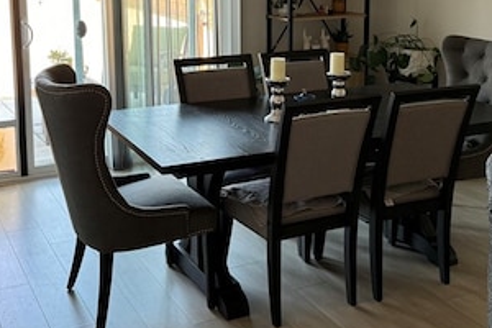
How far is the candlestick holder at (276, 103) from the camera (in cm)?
343.2
